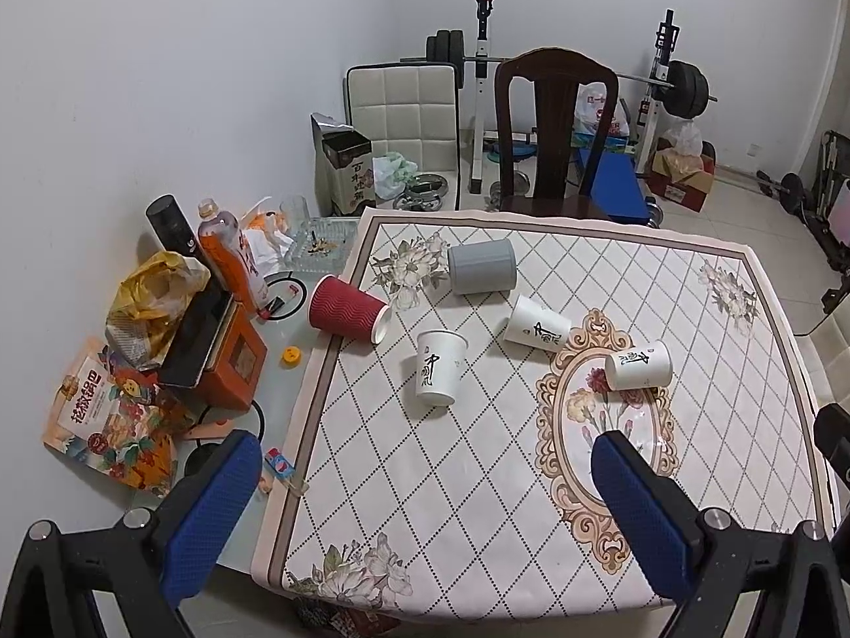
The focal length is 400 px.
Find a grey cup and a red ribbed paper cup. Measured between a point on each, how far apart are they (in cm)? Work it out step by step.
Grey cup: at (481, 266), depth ≈ 62.0 cm
Red ribbed paper cup: at (349, 308), depth ≈ 58.5 cm
Difference in the image plane ≈ 21.0 cm
Depth difference = 62.0 - 58.5 = 3.5 cm
Straight-line distance = sqrt(difference in the image plane^2 + depth difference^2) = sqrt(21.0^2 + 3.5^2) = 21.3 cm
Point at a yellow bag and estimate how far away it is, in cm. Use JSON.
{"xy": [156, 297], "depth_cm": 49.4}
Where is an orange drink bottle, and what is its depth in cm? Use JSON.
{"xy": [228, 255], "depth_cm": 57.0}
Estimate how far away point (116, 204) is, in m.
0.453
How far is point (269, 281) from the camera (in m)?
0.733
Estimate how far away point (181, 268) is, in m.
0.518
